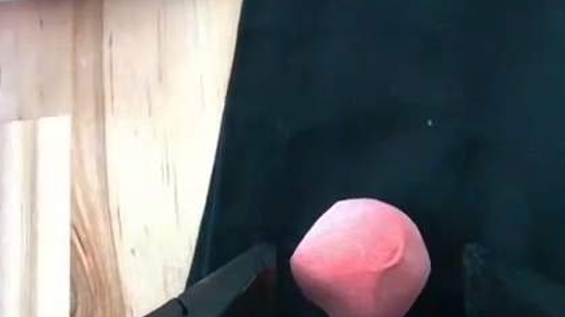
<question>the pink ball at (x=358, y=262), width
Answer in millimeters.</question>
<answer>30 millimetres</answer>
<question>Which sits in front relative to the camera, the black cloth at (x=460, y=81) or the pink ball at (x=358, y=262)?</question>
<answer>The pink ball</answer>
